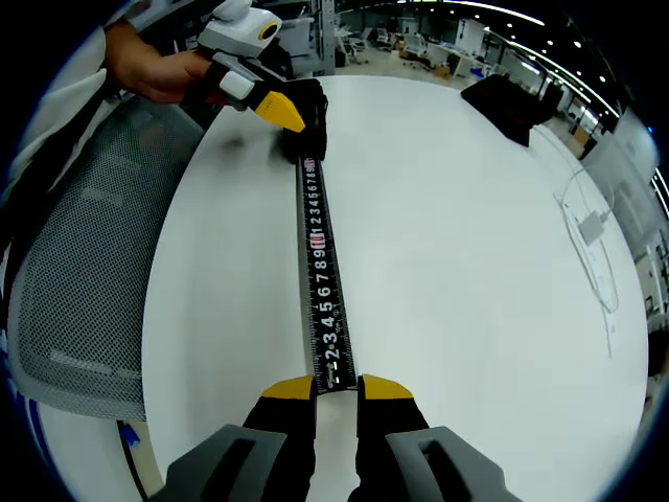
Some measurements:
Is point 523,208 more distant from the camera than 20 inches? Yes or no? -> no
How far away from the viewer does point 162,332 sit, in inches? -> Close to 5.5 inches.
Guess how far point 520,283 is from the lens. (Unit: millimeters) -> That's 161 millimeters.
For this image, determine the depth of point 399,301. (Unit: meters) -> Approximately 0.155 meters.
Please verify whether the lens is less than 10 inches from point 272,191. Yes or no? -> yes
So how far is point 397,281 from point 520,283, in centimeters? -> I'd say 13.2 centimeters.
